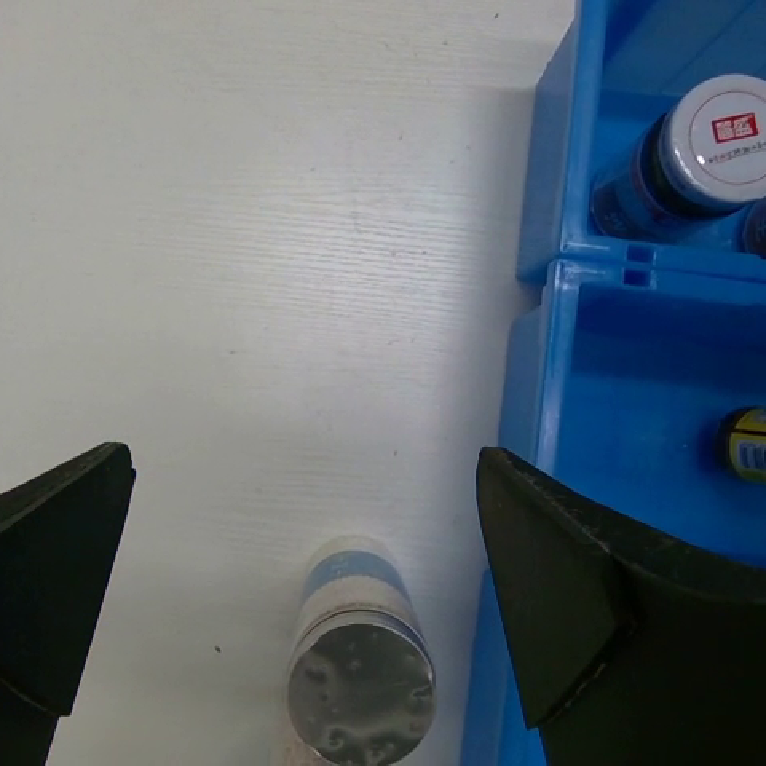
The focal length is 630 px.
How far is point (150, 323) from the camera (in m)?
0.388
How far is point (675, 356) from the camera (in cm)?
37.7
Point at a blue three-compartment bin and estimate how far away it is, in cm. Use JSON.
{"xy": [648, 339], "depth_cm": 37.6}
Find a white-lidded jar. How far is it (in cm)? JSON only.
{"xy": [726, 147], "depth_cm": 28.6}
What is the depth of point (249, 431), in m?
0.385
